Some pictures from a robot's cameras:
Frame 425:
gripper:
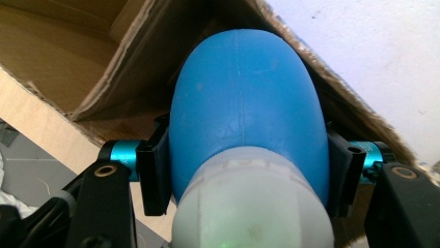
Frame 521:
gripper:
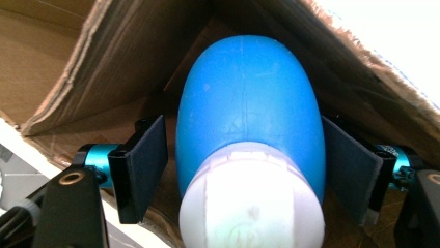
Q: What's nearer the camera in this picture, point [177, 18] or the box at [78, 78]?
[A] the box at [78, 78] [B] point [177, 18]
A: [A]
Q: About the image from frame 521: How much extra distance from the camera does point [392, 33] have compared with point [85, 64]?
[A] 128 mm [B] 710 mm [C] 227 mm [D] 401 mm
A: [A]
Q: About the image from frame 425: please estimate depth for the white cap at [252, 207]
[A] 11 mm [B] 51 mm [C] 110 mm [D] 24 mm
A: [B]
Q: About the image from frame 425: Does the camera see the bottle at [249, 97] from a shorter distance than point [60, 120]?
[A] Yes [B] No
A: [A]
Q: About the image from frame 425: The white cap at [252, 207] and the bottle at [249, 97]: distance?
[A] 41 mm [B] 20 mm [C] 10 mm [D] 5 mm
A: [A]
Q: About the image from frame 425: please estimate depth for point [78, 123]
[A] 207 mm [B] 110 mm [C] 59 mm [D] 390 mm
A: [B]
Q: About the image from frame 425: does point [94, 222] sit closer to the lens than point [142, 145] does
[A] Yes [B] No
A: [A]
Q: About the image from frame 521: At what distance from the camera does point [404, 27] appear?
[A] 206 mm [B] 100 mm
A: [A]
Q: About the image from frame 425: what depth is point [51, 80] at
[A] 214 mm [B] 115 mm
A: [B]
